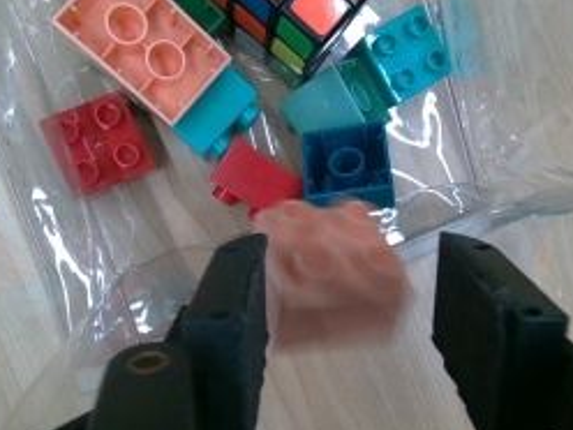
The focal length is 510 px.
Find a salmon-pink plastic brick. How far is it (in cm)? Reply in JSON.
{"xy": [123, 21], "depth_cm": 16.4}
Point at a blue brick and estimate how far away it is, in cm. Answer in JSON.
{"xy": [343, 151], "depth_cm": 18.8}
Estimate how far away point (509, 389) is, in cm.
6.9
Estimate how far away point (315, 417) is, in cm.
23.5
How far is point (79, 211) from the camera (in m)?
0.21
